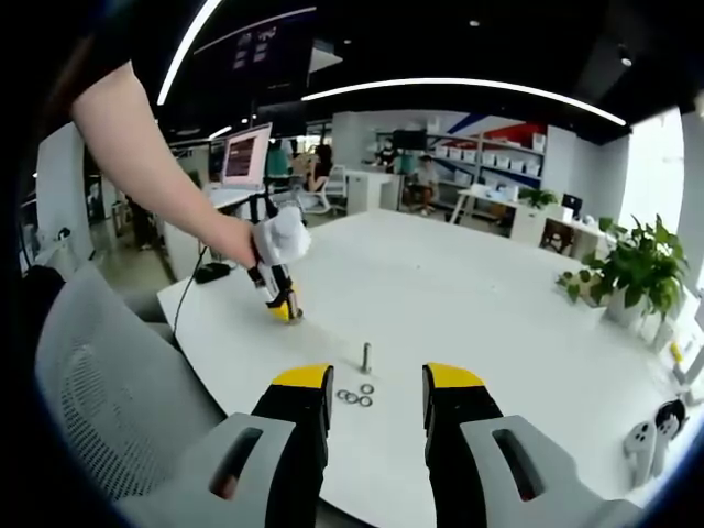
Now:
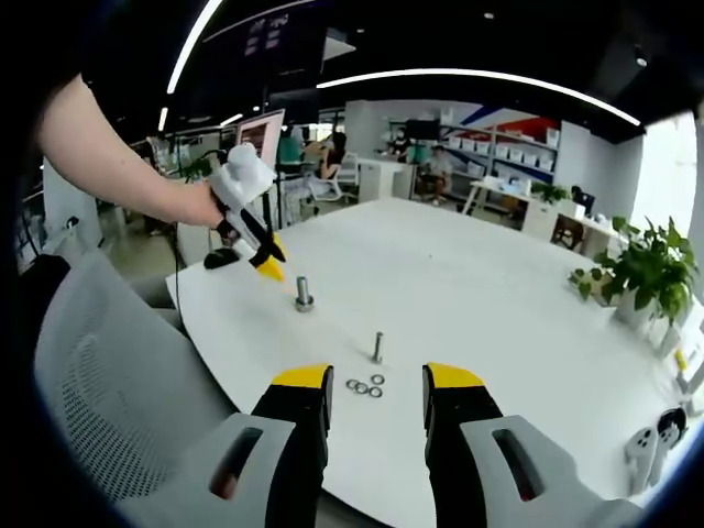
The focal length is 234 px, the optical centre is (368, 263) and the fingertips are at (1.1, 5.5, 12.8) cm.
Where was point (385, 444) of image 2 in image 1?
[377, 451]
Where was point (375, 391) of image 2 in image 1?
[364, 401]
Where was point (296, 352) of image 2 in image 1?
[286, 362]
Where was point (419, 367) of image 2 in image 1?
[418, 369]
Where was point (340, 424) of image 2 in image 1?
[336, 427]
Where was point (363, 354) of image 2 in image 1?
[352, 365]
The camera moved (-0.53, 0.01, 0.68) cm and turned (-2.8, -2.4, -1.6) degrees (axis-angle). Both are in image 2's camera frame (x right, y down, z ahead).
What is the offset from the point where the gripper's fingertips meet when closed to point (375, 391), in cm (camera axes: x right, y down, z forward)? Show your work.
Match in image 1: (364, 401)
Lens distortion: too large to triangulate
Depth by eye ~ 27.3 cm
Right of the camera ~ 0.9 cm
Down from the camera ~ 16.9 cm
From the fingertips = (right, down, depth) - fingertips = (0.9, 16.9, 27.3) - (1.1, 5.5, 12.8) = (-0.2, 11.4, 14.5) cm
If I closed now, would that point be between the fingertips? no
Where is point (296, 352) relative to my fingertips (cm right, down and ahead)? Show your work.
Match in image 1: (286, 362)
Lens distortion: too large to triangulate
Depth by eye ~ 32.1 cm
Right of the camera ~ -10.8 cm
Down from the camera ~ 13.4 cm
From the fingertips = (right, down, depth) - fingertips = (-10.8, 13.4, 32.1) - (1.1, 5.5, 12.8) = (-11.9, 7.9, 19.3) cm
If I closed now, would that point be between the fingertips? no
